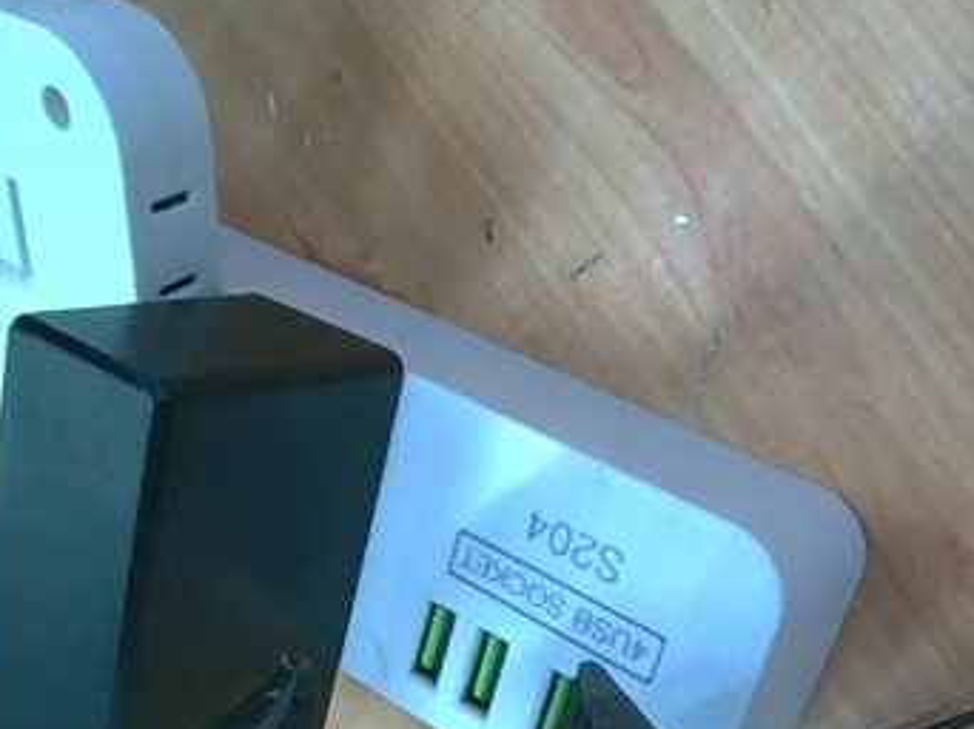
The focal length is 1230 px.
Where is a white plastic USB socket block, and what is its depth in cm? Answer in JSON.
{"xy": [588, 539], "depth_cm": 16.1}
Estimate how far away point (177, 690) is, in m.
0.16
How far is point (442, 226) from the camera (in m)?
0.20
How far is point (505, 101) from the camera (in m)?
0.19
